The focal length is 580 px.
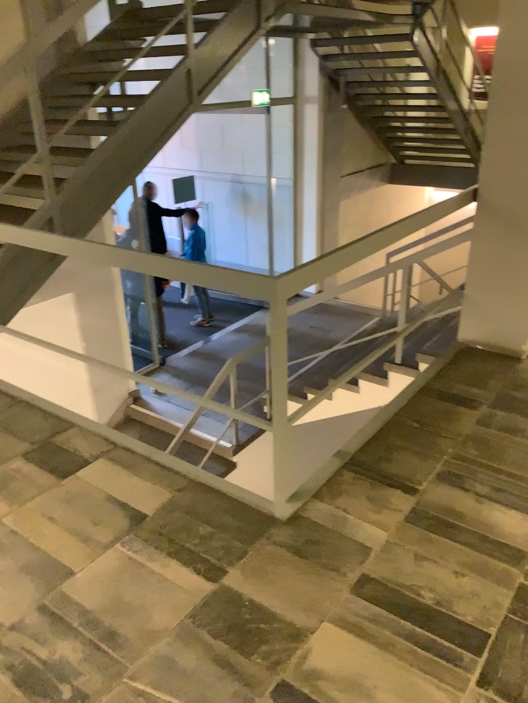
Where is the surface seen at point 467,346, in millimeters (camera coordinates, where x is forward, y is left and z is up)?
(3393, -1187, -13)

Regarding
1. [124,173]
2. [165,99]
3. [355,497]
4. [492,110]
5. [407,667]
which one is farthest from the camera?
[165,99]

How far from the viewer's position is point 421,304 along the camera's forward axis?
9.84ft

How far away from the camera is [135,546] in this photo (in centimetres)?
201

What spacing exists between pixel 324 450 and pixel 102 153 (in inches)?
97.8

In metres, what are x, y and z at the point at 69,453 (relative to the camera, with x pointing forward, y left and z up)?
(2.55, 0.84, -0.48)

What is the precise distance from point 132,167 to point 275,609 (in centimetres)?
302

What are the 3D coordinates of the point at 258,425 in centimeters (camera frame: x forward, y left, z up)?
(221, 2, -31)

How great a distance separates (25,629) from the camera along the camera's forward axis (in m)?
1.72

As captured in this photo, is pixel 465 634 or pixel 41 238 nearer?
pixel 465 634

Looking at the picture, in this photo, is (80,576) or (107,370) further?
(107,370)

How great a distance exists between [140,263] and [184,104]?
7.73ft

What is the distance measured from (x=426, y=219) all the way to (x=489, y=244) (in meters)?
0.65

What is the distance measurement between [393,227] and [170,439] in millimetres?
1315

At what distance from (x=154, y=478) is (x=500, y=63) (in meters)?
2.53

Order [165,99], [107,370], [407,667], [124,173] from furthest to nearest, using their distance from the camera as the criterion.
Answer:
[165,99] > [124,173] > [107,370] > [407,667]

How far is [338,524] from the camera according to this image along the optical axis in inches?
82.4

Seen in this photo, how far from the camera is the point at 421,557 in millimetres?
1936

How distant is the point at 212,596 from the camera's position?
5.95ft

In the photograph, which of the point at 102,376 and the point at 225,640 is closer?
the point at 225,640

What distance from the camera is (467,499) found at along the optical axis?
2.19 m

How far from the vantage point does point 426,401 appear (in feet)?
9.37

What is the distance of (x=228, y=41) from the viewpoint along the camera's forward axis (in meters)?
4.22
